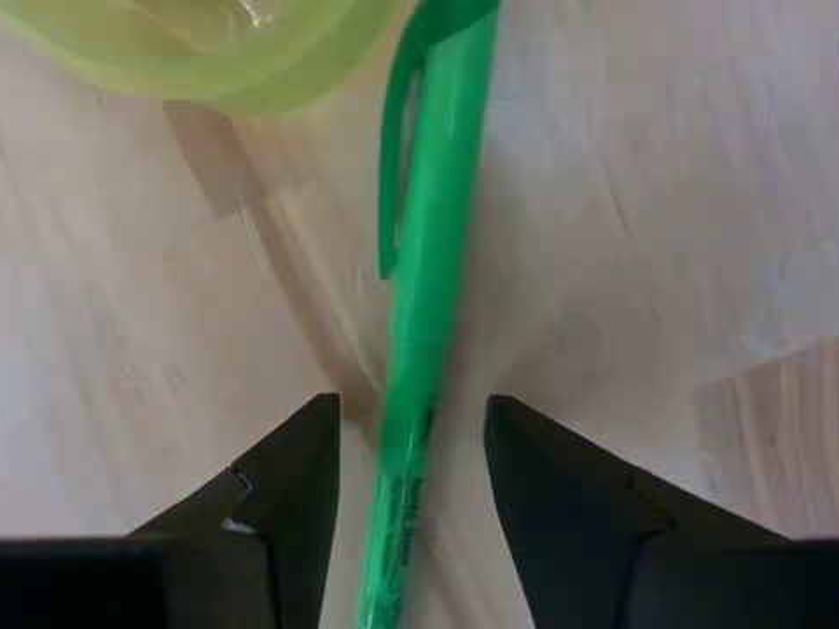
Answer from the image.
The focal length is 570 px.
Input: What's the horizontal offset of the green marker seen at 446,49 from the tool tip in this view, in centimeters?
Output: right by 0.3
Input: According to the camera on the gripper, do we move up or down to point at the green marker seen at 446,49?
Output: up
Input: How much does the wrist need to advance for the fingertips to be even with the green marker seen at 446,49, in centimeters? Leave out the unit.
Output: 0.5
